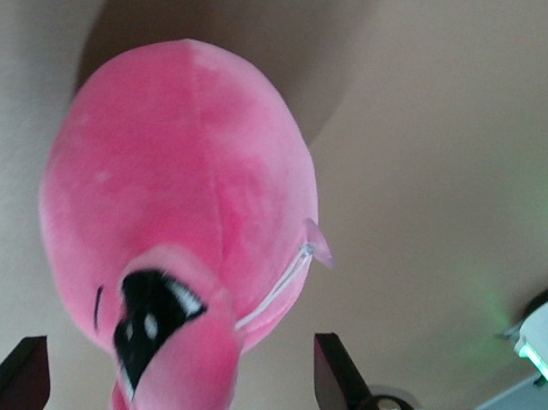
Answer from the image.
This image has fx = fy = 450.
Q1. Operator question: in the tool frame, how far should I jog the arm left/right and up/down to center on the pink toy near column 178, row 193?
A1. 0.1cm to the left and 5.3cm up

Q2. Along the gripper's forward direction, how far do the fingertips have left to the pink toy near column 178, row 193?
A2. 0.9cm

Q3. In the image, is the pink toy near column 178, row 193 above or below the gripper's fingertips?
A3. above

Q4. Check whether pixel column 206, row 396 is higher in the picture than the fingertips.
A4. no

